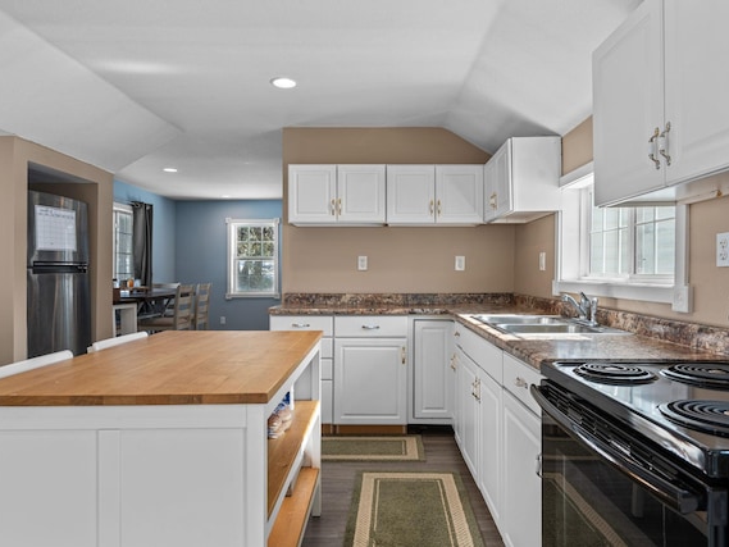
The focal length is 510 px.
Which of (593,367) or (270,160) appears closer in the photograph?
(593,367)

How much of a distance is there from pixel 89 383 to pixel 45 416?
129 mm

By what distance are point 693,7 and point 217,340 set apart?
1942mm

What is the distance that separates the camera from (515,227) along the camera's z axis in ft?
13.4

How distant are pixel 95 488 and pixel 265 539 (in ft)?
1.39

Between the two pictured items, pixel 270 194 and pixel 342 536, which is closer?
pixel 342 536

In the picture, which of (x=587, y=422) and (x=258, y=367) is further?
(x=258, y=367)

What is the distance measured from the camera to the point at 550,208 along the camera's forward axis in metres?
3.00

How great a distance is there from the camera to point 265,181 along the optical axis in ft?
22.9

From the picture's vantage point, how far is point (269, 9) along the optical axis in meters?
2.35

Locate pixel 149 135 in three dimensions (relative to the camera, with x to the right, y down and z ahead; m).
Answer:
(-1.80, -1.16, 4.32)

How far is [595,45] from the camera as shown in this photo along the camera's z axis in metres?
2.13

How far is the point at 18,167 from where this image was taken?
3.55 m

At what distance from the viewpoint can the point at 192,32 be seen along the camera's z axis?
2.59 m

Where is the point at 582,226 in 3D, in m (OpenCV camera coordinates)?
(1.29, -0.28, 2.98)

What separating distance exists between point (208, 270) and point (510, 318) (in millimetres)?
6980

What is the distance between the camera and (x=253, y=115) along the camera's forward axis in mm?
3912

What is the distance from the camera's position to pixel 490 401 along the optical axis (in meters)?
2.22

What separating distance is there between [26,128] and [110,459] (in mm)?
3091

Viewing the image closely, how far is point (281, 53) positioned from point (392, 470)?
2430 mm

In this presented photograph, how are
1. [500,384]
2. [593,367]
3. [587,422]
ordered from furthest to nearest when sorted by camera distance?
[500,384] > [593,367] > [587,422]

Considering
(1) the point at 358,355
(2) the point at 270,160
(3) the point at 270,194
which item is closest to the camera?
(1) the point at 358,355

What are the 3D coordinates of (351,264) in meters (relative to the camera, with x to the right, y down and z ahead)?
(-0.10, -0.07, 4.16)
